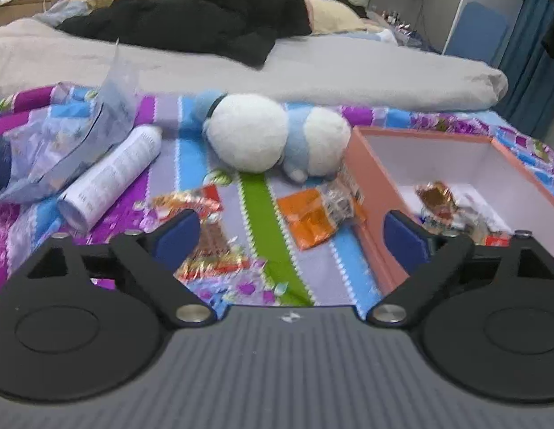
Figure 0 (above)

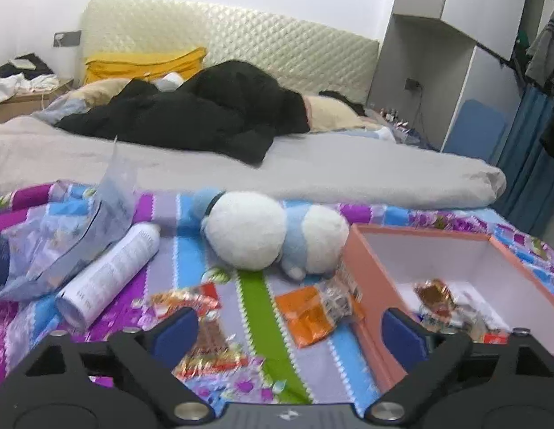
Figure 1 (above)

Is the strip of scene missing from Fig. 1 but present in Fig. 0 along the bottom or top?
bottom

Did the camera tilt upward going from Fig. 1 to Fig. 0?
no

